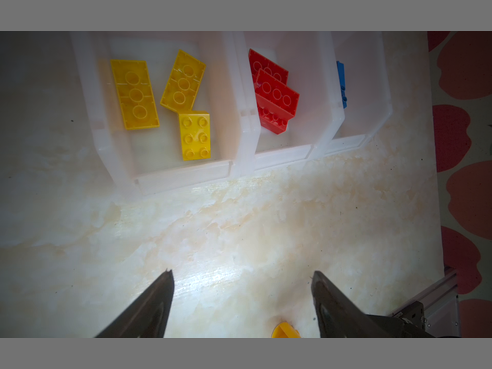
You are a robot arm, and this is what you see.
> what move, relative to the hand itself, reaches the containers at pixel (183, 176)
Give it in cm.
left: 6, up: 1 and forward: 10
